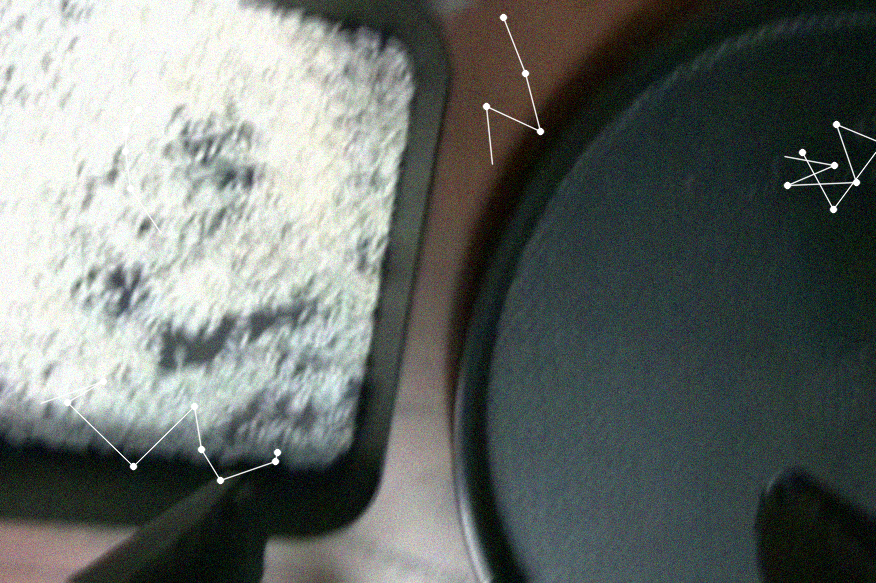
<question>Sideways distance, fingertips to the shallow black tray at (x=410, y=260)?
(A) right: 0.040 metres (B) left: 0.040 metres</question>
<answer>B</answer>
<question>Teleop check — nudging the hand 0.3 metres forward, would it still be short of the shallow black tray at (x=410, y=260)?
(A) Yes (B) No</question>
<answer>B</answer>
